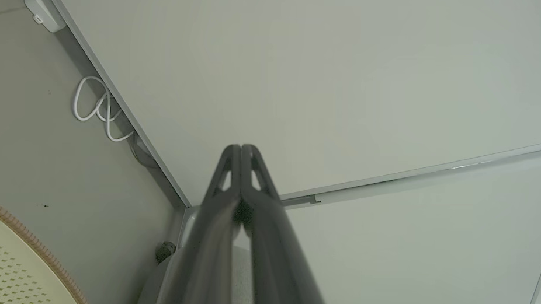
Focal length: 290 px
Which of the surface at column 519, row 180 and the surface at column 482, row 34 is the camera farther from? The surface at column 519, row 180.
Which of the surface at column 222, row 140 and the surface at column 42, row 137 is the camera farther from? The surface at column 222, row 140.
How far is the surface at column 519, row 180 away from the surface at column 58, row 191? Roughly 1212 millimetres.
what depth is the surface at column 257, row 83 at Roughly 697 millimetres.
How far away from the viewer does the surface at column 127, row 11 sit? Roughly 584 millimetres.
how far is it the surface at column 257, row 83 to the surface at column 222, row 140 Roughly 200 millimetres.
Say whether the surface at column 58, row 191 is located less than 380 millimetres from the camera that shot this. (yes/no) No.
